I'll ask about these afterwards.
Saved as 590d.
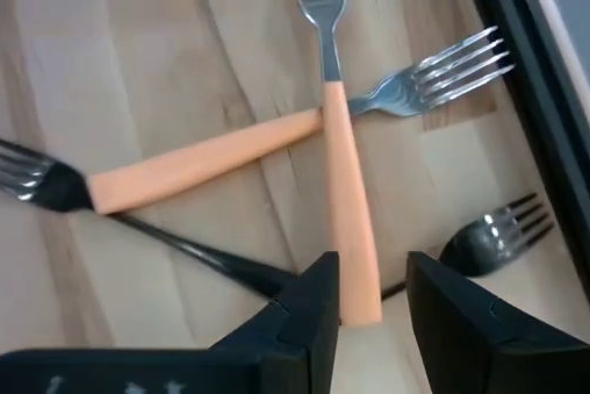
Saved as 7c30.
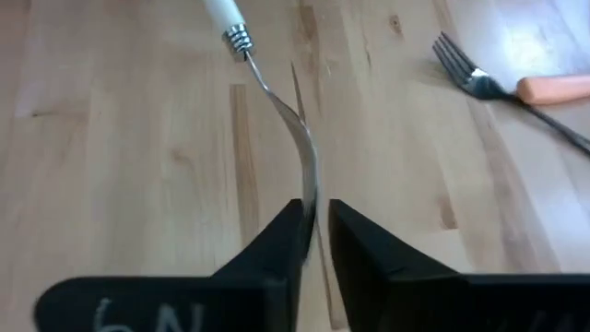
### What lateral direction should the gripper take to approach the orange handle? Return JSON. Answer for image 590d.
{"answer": "left"}

